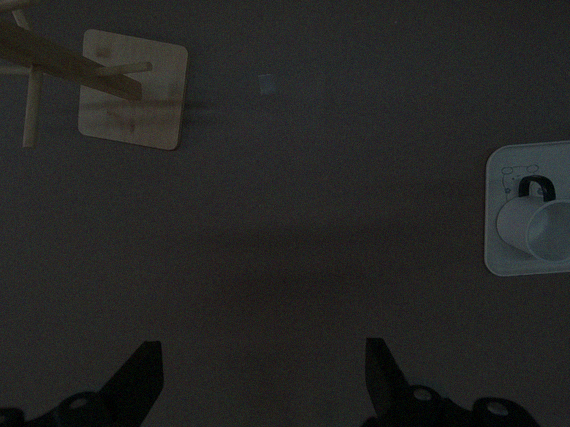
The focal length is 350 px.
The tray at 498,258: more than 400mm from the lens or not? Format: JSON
{"estimate": true}
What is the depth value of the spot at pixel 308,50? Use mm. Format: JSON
{"estimate_mm": 528}
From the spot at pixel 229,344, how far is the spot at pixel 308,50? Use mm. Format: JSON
{"estimate_mm": 507}
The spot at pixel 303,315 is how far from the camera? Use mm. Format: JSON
{"estimate_mm": 597}
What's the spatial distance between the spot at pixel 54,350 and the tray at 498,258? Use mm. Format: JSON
{"estimate_mm": 790}
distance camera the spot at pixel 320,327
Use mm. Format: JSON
{"estimate_mm": 600}
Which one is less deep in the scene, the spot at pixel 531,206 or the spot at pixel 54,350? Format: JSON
{"estimate": "spot at pixel 531,206"}
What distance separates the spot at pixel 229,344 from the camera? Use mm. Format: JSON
{"estimate_mm": 608}
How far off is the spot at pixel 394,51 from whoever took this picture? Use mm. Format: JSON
{"estimate_mm": 528}
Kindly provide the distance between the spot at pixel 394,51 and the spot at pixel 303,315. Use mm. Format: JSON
{"estimate_mm": 453}
